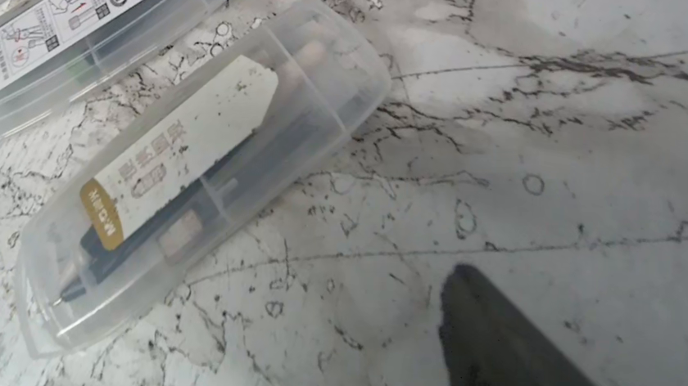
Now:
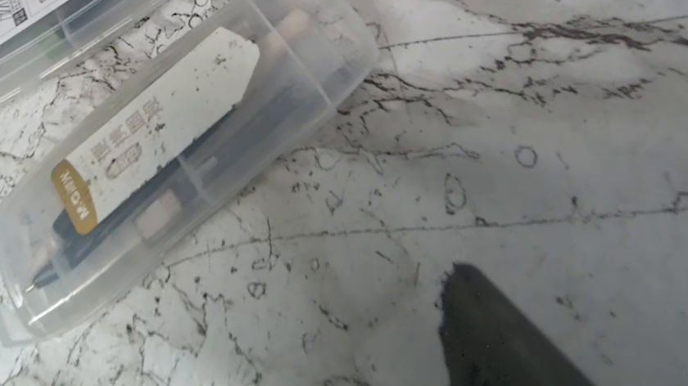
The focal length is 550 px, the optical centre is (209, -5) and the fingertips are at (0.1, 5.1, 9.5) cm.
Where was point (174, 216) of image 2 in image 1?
[195, 235]
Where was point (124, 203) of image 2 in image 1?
[149, 221]
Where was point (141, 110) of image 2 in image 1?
[165, 133]
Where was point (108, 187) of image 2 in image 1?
[134, 205]
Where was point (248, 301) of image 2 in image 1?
[266, 320]
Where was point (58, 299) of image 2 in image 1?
[84, 314]
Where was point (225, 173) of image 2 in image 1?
[245, 195]
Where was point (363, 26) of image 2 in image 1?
[376, 57]
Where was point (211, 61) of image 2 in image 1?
[232, 88]
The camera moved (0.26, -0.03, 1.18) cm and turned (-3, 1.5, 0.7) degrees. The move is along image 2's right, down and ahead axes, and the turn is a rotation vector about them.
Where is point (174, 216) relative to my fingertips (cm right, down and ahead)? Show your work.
Same point in image 1: (195, 235)
Lens distortion: small, but non-square pixels can throw off triangulation
Depth ~ 15.8 cm
Right of the camera ~ -1.0 cm
Down from the camera ~ 5.9 cm
From the fingertips = (right, down, depth) - fingertips = (-1.0, 5.9, 15.8) - (0.1, 5.1, 9.5) = (-1.1, 0.8, 6.3) cm
Between the fingers? no
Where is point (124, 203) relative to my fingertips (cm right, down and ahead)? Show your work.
Same point in image 1: (149, 221)
Lens distortion: small
With the camera's turn undone = (149, 221) rotated by (3, -1.5, -0.7) degrees = (138, 189)
Parallax in x = 138 - 124 = 14 px
Pixels from centre = 138 - 209 = -71 px
Depth = (focal length * move right - pixels from centre * move ahead) / parallax = (550 * 0.26 - (-71) * 1.18) / 14 = (143 - (-83.78)) / 14 = 226.78 / 14 = 16.2 cm
Right of the camera ~ -2.5 cm
Down from the camera ~ 5.7 cm
From the fingertips = (right, down, depth) - fingertips = (-2.5, 5.7, 16.2) - (0.1, 5.1, 9.5) = (-2.6, 0.6, 6.7) cm
Between the fingers? no
